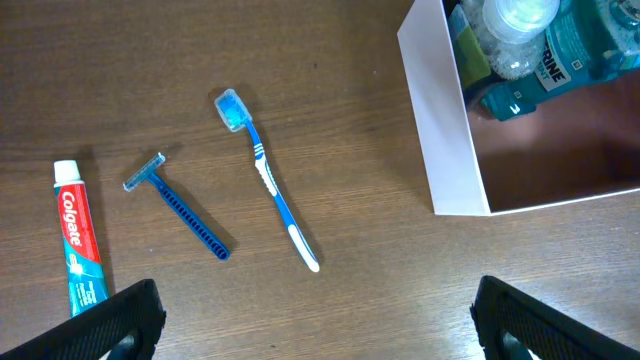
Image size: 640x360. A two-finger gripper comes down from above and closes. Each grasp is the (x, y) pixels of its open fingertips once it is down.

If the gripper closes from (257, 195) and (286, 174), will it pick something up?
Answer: Yes

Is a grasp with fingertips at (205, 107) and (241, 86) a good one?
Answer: No

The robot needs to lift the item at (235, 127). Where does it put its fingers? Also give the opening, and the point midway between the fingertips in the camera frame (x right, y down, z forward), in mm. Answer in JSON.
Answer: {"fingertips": [[242, 179], [284, 149]], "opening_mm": 49, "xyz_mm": [-56, -16, 311]}

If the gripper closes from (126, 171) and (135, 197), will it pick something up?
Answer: Yes

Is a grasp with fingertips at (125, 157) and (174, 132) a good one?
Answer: No

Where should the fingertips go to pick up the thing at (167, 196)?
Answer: [[170, 223], [202, 202]]

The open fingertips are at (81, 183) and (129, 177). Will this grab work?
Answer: No

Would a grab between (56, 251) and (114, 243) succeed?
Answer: Yes

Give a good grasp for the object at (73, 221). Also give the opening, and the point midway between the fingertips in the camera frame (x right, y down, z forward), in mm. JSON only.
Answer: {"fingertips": [[59, 237], [108, 228]], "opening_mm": 44, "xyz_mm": [-217, 48, 293]}

